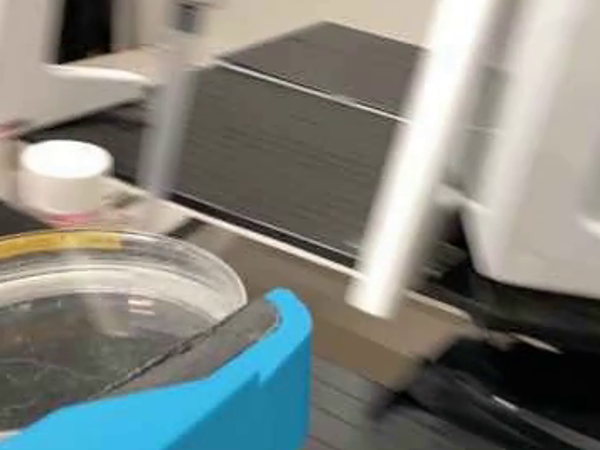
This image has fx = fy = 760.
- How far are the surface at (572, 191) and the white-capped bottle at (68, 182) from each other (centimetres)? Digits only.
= 25.3
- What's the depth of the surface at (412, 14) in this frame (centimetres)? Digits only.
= 103.5
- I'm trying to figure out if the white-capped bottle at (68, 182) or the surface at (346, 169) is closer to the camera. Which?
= white-capped bottle at (68, 182)
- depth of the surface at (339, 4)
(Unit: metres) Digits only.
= 1.063
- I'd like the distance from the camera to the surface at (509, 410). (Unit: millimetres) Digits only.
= 352
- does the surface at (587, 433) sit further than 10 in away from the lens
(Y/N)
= Y
